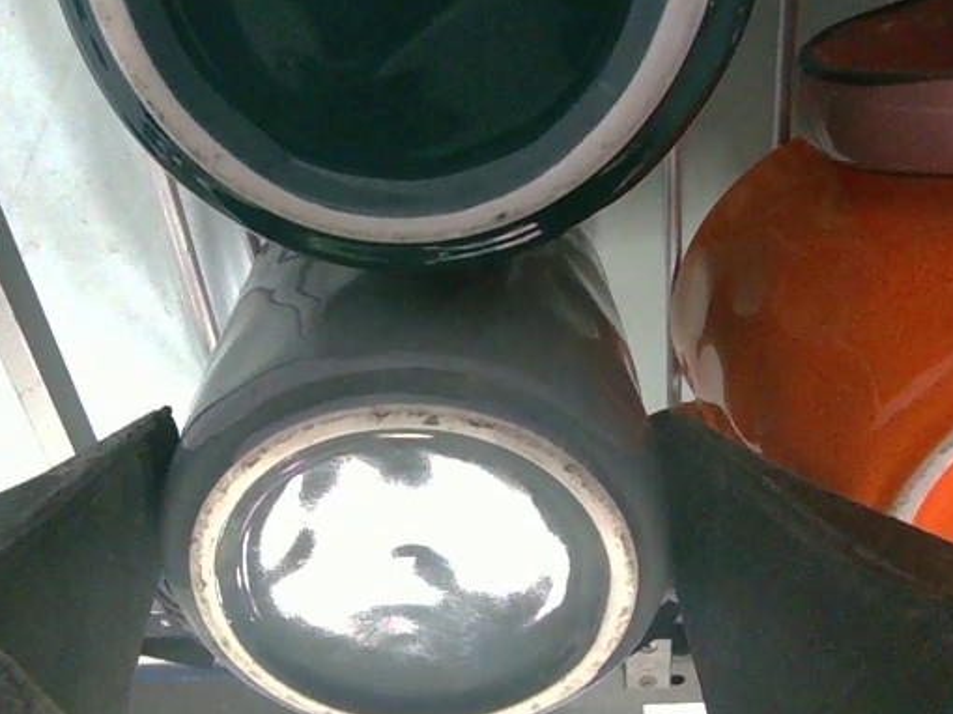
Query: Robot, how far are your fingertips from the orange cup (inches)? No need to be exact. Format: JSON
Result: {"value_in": 3}
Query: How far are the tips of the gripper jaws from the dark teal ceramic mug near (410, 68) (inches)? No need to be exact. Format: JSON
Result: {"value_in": 3}
